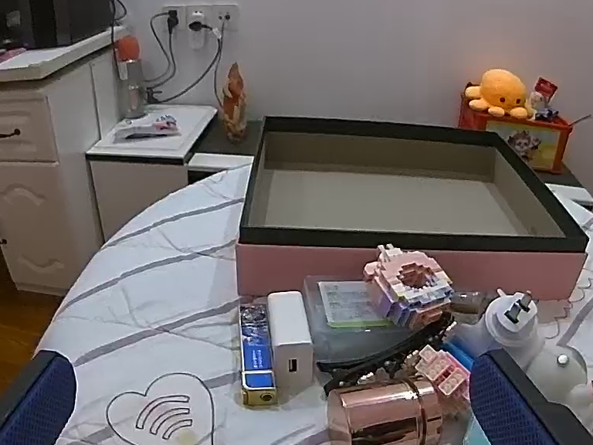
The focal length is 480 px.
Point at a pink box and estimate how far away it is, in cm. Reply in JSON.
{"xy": [333, 191], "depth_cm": 49.7}
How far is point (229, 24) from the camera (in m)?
1.429
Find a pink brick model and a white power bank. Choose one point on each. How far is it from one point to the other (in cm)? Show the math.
Pink brick model: pixel (410, 292), depth ≈ 28.5 cm
White power bank: pixel (286, 309), depth ≈ 29.8 cm
Difference across the image ≈ 7.8 cm
Depth difference = 29.8 − 28.5 = 1.3 cm
Straight-line distance = √(difference across the image² + depth difference²) = √(7.8² + 1.3²) = 7.9 cm
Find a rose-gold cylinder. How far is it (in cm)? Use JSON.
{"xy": [393, 421], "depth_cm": 21.9}
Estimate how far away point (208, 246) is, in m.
0.415
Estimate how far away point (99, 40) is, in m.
1.282
